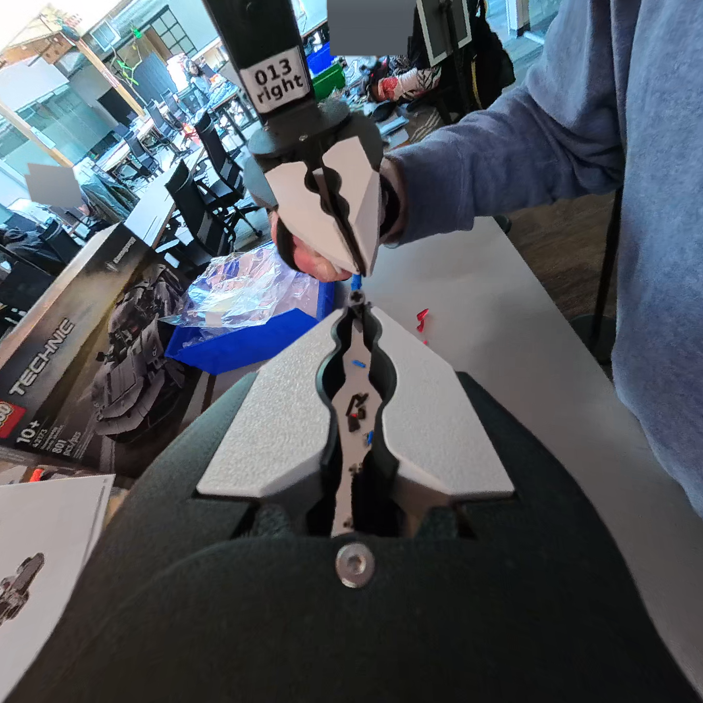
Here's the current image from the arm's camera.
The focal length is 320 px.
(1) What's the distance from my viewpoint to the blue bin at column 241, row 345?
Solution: Approximately 54.5 centimeters
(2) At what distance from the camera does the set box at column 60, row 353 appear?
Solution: Approximately 46.1 centimeters
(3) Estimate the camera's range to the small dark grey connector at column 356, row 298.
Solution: Approximately 14.5 centimeters
